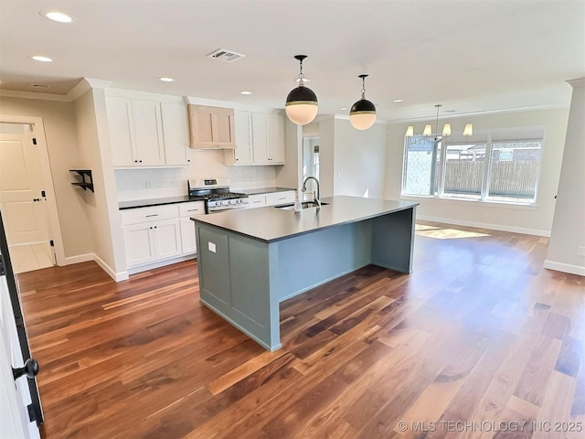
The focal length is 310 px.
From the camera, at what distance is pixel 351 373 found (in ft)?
7.23

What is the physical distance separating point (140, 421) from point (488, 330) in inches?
109

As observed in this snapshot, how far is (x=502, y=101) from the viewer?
496cm

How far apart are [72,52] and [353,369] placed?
3.34m

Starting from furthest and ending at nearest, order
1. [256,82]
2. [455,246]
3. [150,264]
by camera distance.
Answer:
[455,246] > [150,264] > [256,82]

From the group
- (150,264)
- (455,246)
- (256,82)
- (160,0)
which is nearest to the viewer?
(160,0)

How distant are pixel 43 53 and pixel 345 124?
518 cm

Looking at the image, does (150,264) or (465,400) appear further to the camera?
(150,264)

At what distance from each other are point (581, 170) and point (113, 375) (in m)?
5.32

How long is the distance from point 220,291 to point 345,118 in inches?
193

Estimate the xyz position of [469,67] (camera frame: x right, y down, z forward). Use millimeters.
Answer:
(1750, -1506, 3092)

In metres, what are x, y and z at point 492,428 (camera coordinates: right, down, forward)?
(1.13, 1.18, 1.76)

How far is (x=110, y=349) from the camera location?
8.27 feet

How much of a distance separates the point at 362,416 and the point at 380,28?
2.50 m

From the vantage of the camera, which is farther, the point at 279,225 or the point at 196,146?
the point at 196,146

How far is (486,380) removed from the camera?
212cm

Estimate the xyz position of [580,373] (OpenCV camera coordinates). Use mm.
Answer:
(2022, 1080, 2191)

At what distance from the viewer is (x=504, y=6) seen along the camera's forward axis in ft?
6.18

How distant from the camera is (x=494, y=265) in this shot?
4336 mm

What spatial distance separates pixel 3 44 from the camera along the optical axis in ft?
7.72

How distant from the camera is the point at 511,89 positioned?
4.09 m

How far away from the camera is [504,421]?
1.81 meters

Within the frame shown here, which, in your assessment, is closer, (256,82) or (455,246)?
(256,82)
